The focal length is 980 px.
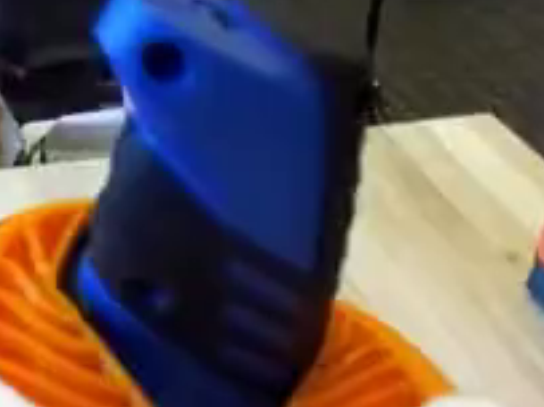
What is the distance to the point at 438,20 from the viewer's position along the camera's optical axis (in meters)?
3.680

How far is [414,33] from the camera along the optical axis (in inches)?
140.54

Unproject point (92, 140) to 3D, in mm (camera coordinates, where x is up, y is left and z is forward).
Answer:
(78, 222, 1202)

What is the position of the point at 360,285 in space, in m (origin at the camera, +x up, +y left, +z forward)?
(-0.066, -0.070, 0.786)

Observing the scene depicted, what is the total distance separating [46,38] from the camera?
190.2 cm

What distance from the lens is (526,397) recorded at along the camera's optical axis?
694 mm

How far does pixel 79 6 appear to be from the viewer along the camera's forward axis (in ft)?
6.261

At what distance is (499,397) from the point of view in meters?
0.691

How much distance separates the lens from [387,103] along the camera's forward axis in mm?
3057

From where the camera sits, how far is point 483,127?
1.031m

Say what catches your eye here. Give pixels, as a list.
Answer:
- screwdriver (207,247)

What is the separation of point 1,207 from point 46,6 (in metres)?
1.123

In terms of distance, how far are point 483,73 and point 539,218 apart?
2.521 metres
